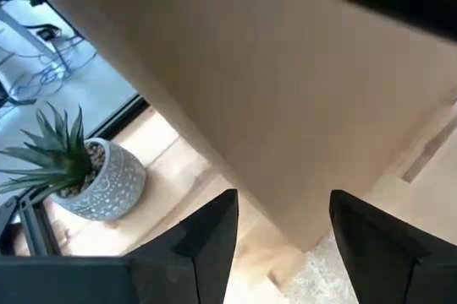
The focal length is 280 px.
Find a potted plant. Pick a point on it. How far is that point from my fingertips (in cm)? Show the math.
Where the fingertips would meet: at (288, 202), depth ~ 11.0 cm
Potted plant: at (90, 174), depth ~ 30.1 cm
Ahead = object depth - fingertip depth = 30.1 - 11.0 = 19.1 cm
Right of the fingertips ~ -20.1 cm
Down from the fingertips ~ 0.2 cm
Straight-line distance = sqrt(ahead**2 + right**2 + down**2) = sqrt(19.1**2 + (-20.1)**2 + 0.2**2) = 27.7 cm
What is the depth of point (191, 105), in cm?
9.6
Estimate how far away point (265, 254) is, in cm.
27.2
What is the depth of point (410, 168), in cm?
27.2
